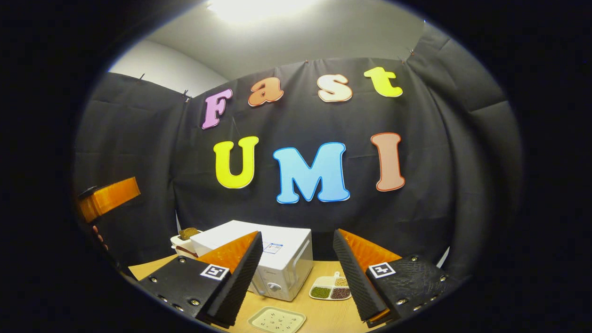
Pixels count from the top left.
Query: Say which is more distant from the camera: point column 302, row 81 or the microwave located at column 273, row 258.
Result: point column 302, row 81
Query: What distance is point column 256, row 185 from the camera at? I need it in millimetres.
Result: about 756 mm
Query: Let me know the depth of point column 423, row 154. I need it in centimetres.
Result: about 52.9 cm
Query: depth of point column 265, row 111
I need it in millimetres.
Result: about 786 mm
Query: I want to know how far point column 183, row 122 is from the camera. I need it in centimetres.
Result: about 96.9 cm
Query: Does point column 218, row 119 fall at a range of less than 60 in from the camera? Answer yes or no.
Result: yes
